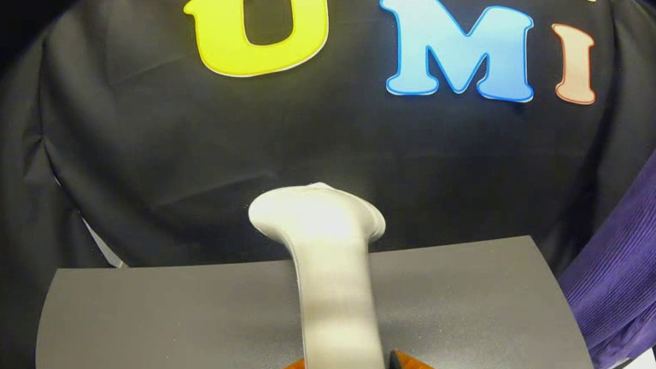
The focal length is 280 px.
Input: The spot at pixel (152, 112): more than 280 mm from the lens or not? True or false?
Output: True.
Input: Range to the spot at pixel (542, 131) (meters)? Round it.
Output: I'd estimate 0.57 m.
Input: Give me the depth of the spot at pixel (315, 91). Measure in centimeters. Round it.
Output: Maybe 54 cm.
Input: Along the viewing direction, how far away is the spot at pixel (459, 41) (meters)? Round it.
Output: About 0.48 m from the camera.
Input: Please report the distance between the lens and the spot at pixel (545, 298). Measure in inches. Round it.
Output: It's roughly 6 in from the lens.
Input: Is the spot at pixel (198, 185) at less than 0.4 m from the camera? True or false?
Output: False.
